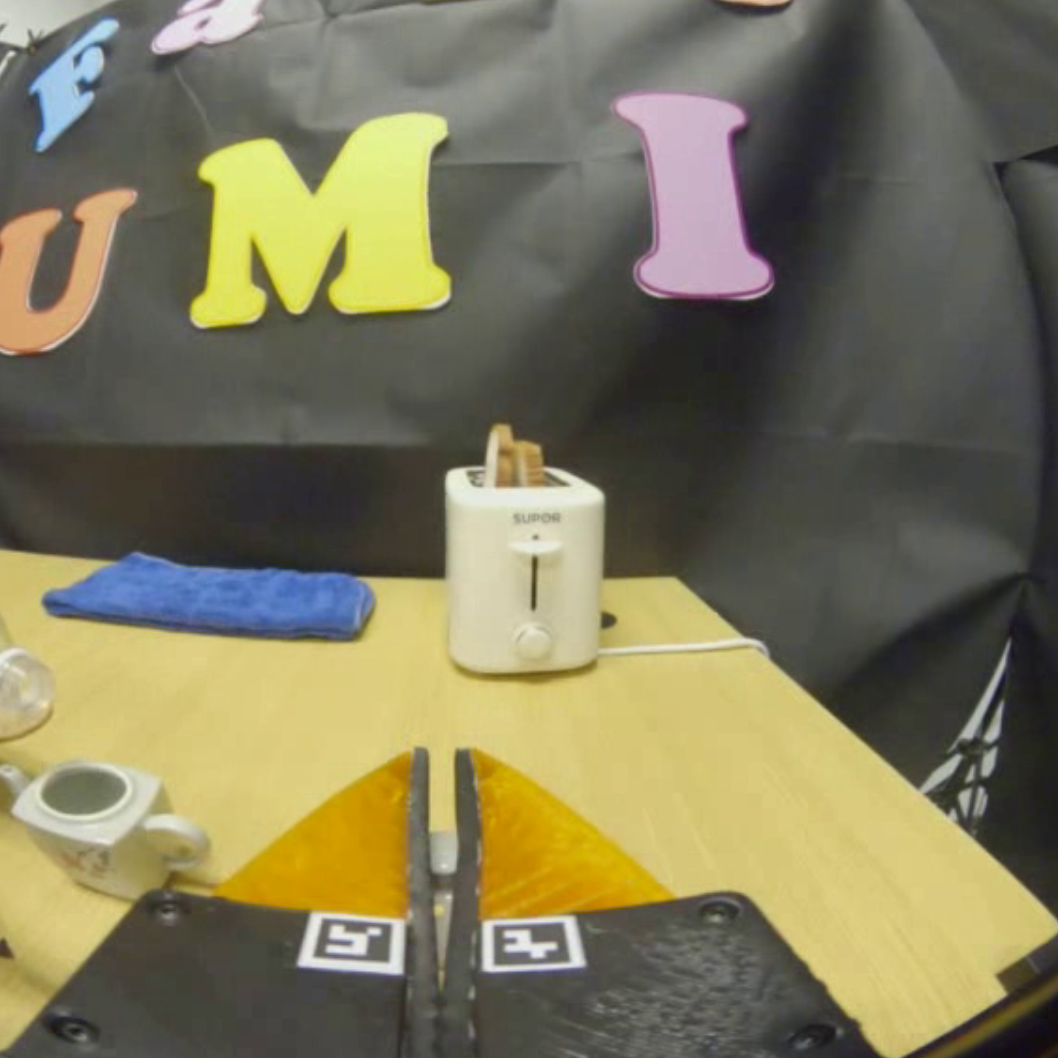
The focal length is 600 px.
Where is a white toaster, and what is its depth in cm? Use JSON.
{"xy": [527, 530], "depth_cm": 45.0}
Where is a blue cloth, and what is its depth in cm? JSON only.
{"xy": [151, 592], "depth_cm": 58.4}
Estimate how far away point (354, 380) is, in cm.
69.6
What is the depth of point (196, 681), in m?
0.435
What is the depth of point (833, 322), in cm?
56.5
